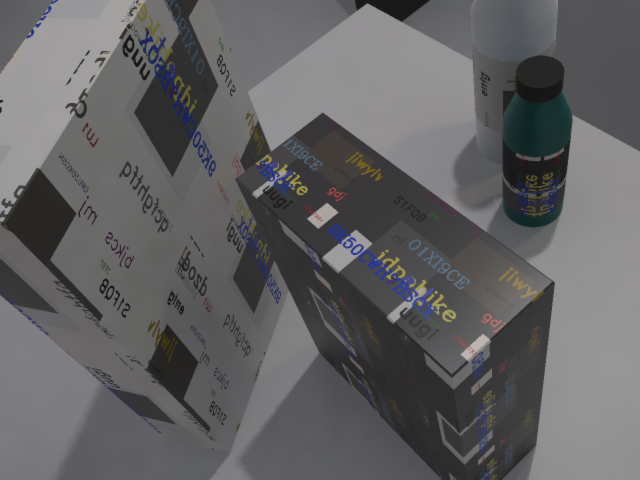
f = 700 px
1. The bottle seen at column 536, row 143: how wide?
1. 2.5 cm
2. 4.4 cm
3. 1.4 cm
2. 4.4 cm
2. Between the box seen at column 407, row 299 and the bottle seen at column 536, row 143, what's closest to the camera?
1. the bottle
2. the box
2. the box
